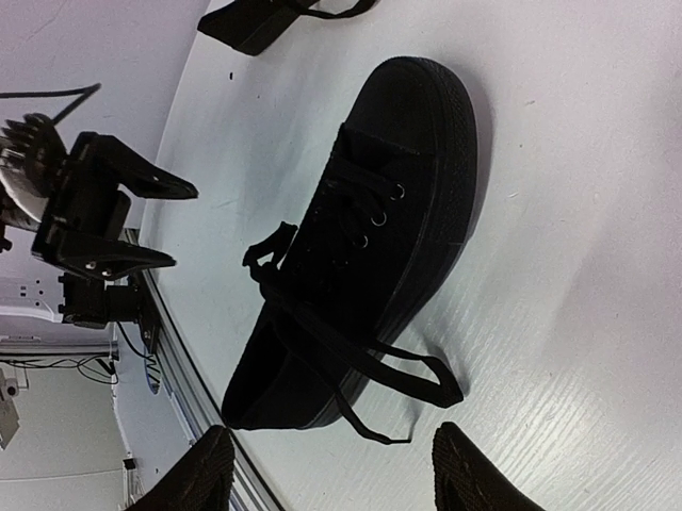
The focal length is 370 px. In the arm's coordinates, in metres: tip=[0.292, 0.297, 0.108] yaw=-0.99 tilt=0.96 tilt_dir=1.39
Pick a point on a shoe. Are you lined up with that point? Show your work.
Shoe: pixel (377, 244)
Going straight down, the gripper lands at: (491, 375)
Error right in the picture ≈ -0.043 m
Error up in the picture ≈ 0.069 m
Picture right, in the arm's axes = (cos(yaw), sin(yaw)) = (cos(-0.99), sin(-0.99)) = (0.549, -0.836)
Picture up, in the arm's axes = (-sin(yaw), cos(yaw)) = (0.836, 0.549)
Move = error right × picture right + error up × picture up = -0.043 × (0.549, -0.836) + 0.069 × (0.836, 0.549) = (0.034, 0.074) m
New position = tip + move = (0.292, 0.297) + (0.034, 0.074) = (0.326, 0.371) m
Length of the move = √(0.034² + 0.074²) = 0.081 m
Lined up (within 0.02 m)? 0.081 ≥ 0.02, so no
